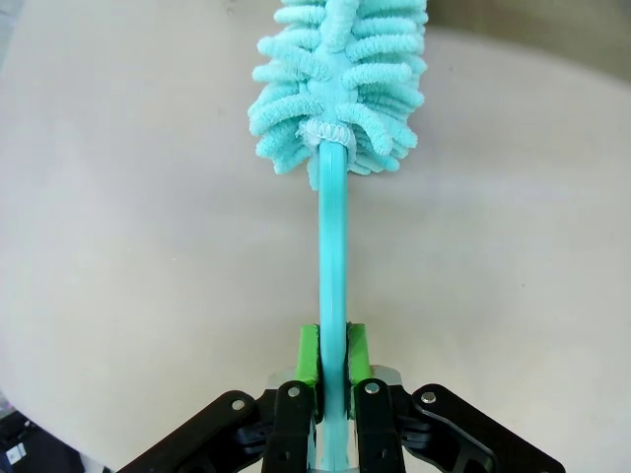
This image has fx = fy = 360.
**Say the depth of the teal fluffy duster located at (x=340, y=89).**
The camera is 12.2 cm from the teal fluffy duster located at (x=340, y=89).

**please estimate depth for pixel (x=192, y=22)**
21.6 cm, roughly.

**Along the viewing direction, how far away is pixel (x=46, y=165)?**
That's 24.7 cm.

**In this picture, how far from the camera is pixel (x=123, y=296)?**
Approximately 24.2 cm.

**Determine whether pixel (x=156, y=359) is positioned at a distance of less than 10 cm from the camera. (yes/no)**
No

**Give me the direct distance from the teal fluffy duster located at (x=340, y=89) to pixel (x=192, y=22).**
My estimate is 17.3 cm.

